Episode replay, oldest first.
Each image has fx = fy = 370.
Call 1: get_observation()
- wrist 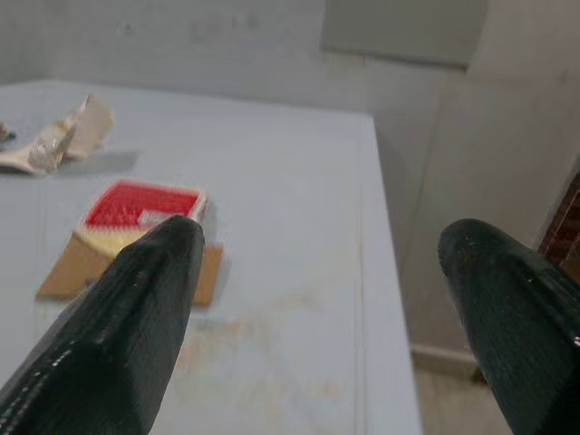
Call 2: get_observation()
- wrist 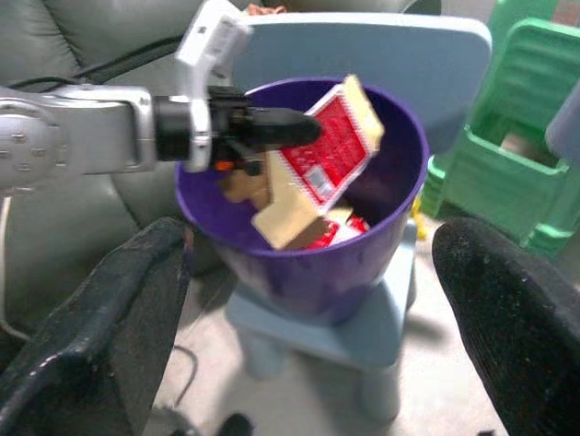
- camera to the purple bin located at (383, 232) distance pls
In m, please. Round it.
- Around 0.35 m
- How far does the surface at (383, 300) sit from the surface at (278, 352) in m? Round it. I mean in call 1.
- Around 0.09 m
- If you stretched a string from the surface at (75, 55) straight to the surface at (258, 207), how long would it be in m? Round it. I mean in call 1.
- Around 0.79 m
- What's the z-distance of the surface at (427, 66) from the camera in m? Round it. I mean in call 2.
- Around 0.48 m
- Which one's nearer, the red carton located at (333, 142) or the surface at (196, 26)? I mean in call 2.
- The surface at (196, 26)
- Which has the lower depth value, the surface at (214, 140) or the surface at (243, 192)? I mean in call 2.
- The surface at (214, 140)
